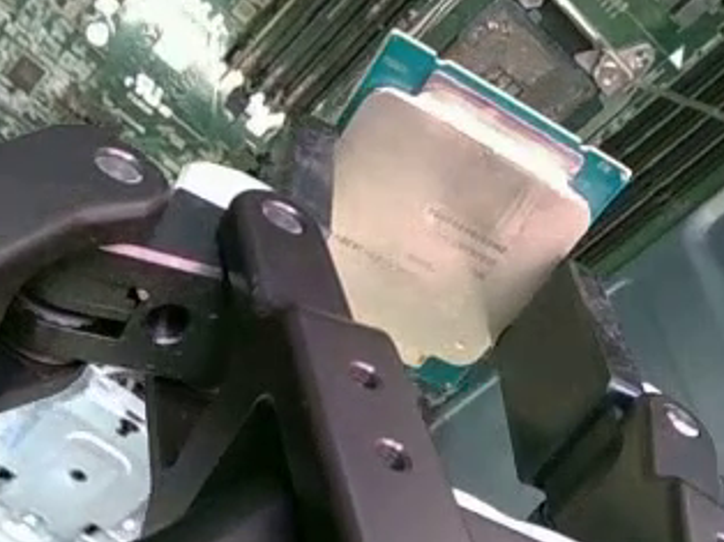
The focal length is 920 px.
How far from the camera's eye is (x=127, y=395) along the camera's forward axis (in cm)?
32.5

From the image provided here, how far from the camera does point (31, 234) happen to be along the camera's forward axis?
87 mm

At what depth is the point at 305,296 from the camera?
9.7 cm

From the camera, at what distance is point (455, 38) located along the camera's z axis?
0.327m

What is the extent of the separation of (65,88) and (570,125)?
18.9cm

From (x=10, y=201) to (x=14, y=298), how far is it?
13 millimetres

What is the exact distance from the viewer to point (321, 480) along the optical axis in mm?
73

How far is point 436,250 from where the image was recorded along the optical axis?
148 millimetres

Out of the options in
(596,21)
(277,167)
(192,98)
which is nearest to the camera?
(277,167)

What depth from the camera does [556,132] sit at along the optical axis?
5.71 inches

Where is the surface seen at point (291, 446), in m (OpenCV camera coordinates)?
(-0.006, 0.015, 0.079)

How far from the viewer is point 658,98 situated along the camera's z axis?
13.18 inches

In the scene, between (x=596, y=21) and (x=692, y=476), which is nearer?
(x=692, y=476)

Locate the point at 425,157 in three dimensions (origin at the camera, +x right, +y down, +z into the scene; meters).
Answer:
(0.010, -0.017, 0.140)

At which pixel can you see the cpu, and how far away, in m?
[459, 217], 0.145 m

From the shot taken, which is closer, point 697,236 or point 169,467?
point 169,467
